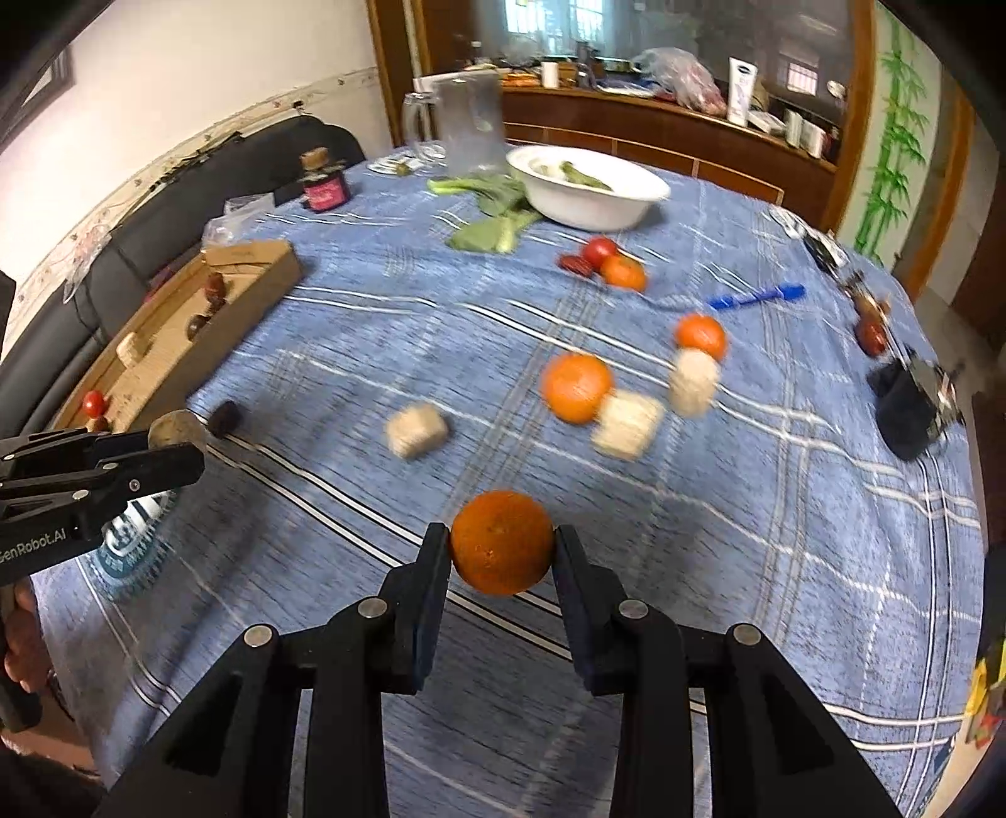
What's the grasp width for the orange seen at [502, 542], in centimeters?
3.1
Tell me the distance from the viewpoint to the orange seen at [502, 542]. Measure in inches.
4.2
